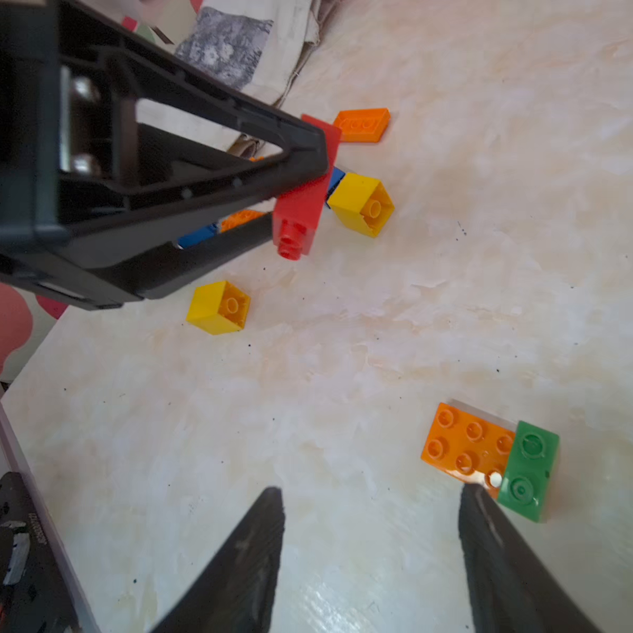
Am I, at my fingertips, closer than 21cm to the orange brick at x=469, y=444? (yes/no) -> yes
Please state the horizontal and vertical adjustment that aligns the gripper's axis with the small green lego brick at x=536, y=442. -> right: 6.7cm, then down: 2.2cm
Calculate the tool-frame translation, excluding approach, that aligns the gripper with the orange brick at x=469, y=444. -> right: 5.2cm, then down: 5.7cm
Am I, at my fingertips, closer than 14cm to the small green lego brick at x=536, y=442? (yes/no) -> yes
